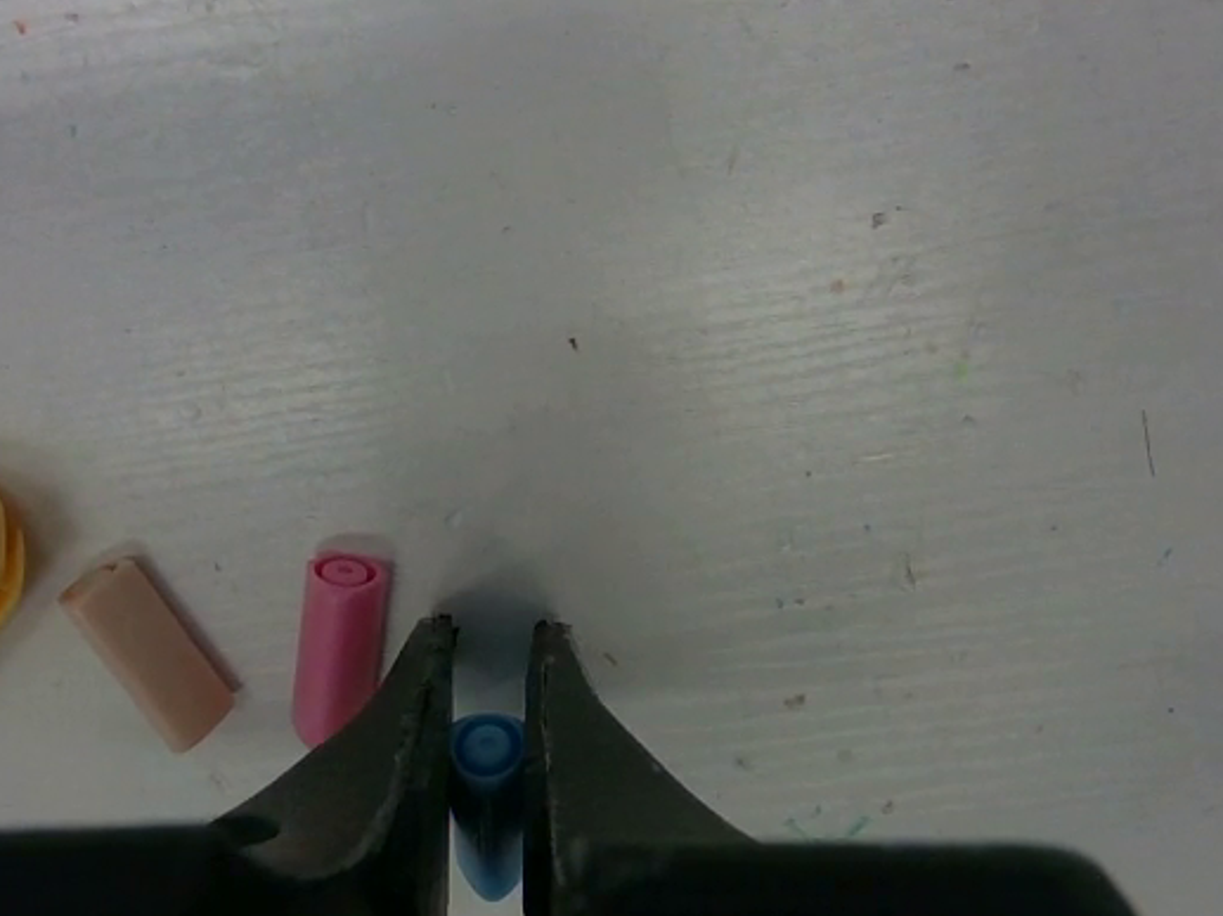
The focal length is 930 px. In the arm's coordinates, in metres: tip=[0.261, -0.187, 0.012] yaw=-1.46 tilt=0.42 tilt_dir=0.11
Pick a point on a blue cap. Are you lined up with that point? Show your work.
Blue cap: at (486, 758)
Spot straight below the gripper: (515, 637)
Offset right in the picture ≈ -0.002 m
Offset up in the picture ≈ 0.005 m (as if seen from straight overhead; perspective puts the point's pixel below the landing spot)
Picture right, in the arm's axes = (cos(yaw), sin(yaw)) = (cos(-1.46), sin(-1.46)) = (0.111, -0.994)
Picture up, in the arm's axes = (-sin(yaw), cos(yaw)) = (0.994, 0.111)
Move = offset right × picture right + offset up × picture up = -0.002 × (0.111, -0.994) + 0.005 × (0.994, 0.111) = (0.005, 0.003) m
Target = tip + move = (0.261, -0.187) + (0.005, 0.003) = (0.266, -0.184) m
Length of the move = √(0.005² + 0.003²) = 0.006 m
Lined up (within 0.02 m)? 0.006 < 0.02, so yes
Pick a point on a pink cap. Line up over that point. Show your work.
Pink cap: at (341, 640)
Spot straight below the gripper: (515, 637)
Offset right in the picture ≈ -0.027 m
Offset up in the picture ≈ 0.002 m
Picture right, in the arm's axes = (cos(yaw), sin(yaw)) = (cos(-1.46), sin(-1.46)) = (0.111, -0.994)
Picture up, in the arm's axes = (-sin(yaw), cos(yaw)) = (0.994, 0.111)
Move = offset right × picture right + offset up × picture up = -0.027 × (0.111, -0.994) + 0.002 × (0.994, 0.111) = (-0.001, 0.027) m
Target = tip + move = (0.261, -0.187) + (-0.001, 0.027) = (0.260, -0.160) m
Length of the move = √((-0.001)² + 0.027²) = 0.027 m
Lined up to begin with (within 0.02 m)? 0.027 ≥ 0.02, so no
